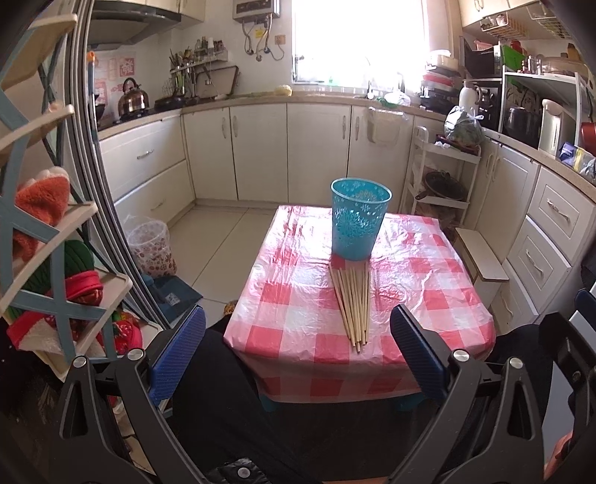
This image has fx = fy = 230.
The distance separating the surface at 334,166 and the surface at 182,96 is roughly 1277 millimetres.
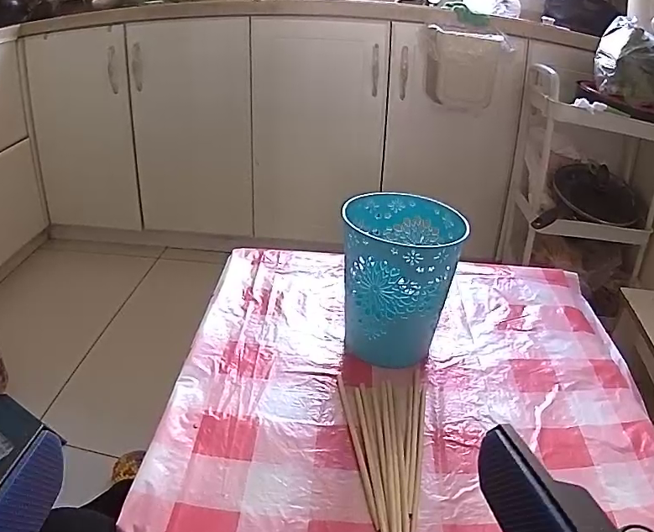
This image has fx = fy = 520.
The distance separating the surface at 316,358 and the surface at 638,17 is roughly 1360 millimetres.
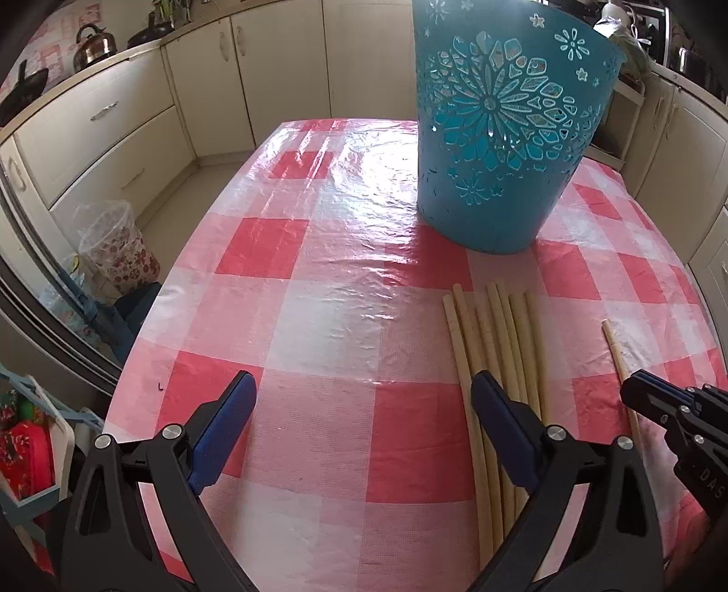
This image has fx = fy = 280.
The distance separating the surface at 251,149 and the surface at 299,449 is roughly 1335 millimetres.
